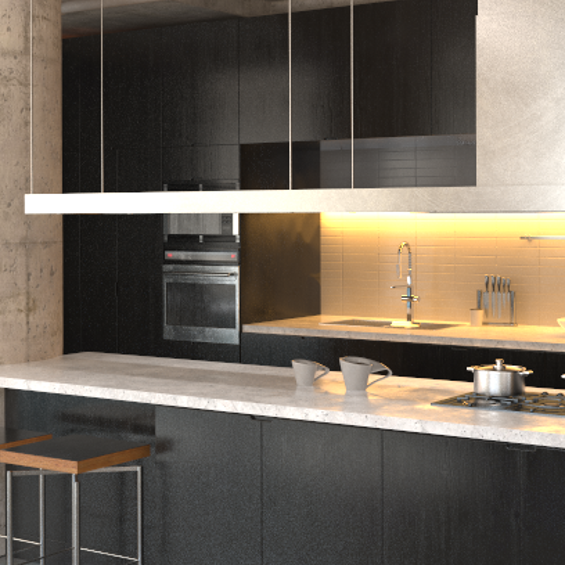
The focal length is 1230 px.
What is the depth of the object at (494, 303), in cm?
819.4
